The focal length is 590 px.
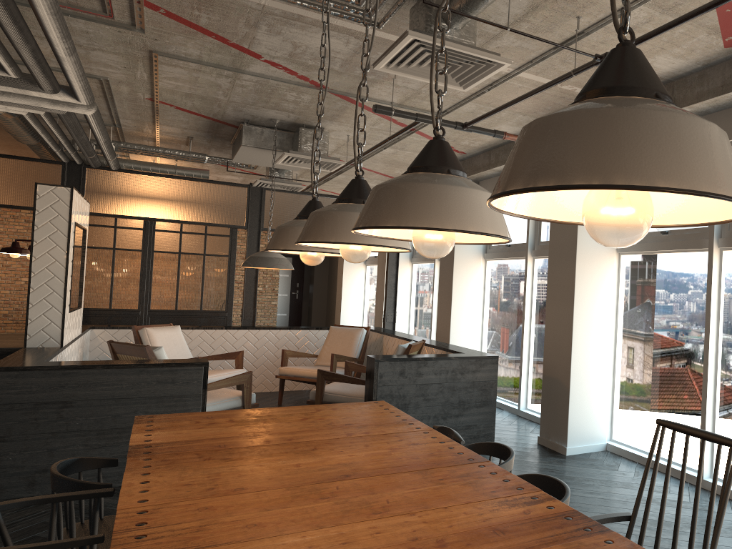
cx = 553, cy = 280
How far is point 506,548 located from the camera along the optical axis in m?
1.50

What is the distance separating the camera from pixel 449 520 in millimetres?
1666

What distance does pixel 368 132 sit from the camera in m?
6.52

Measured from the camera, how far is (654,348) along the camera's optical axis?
205 inches

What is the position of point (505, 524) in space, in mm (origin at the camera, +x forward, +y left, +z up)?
(1661, 134, -681)

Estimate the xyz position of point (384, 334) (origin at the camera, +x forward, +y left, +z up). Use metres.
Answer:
(7.71, 2.21, -0.70)

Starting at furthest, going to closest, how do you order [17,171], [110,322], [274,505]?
[110,322], [17,171], [274,505]

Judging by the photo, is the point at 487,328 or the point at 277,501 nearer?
the point at 277,501

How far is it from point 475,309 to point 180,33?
4586 millimetres

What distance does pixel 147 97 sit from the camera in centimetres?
560

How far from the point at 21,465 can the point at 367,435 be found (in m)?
2.84

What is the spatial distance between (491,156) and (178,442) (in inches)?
206

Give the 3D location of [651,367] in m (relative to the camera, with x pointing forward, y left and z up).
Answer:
(5.23, -0.86, -0.77)

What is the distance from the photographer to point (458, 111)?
18.4 feet

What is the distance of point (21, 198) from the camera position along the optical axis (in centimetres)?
688

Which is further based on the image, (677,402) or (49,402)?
(677,402)

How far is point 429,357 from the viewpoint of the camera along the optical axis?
5.23m

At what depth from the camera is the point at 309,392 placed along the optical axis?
7.76 meters

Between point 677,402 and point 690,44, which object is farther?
point 677,402

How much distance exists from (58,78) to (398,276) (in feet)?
18.1

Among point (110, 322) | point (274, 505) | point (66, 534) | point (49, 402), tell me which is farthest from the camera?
point (110, 322)

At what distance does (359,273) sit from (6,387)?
351 inches

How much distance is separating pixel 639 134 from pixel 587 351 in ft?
15.8
